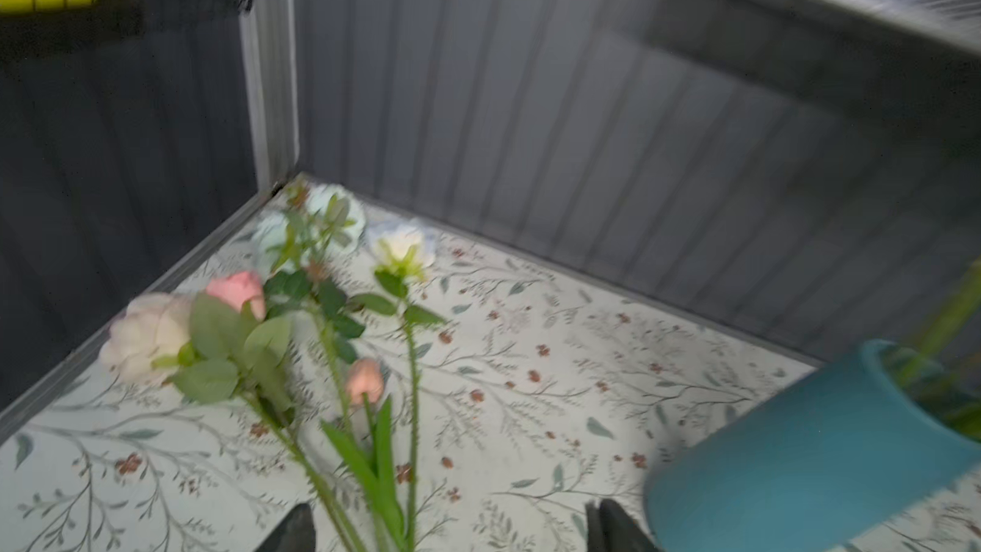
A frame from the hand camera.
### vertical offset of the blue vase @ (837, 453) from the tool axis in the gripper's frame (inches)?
Down by 4.0 inches

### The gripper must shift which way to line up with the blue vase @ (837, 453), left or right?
Right

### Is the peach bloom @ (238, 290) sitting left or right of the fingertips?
Left

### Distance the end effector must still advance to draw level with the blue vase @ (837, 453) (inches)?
Approximately 4.4 inches

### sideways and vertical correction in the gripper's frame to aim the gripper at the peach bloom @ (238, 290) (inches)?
Left by 7.7 inches, then down by 3.3 inches

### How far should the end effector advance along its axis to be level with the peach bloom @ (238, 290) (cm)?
Approximately 28.2 centimeters

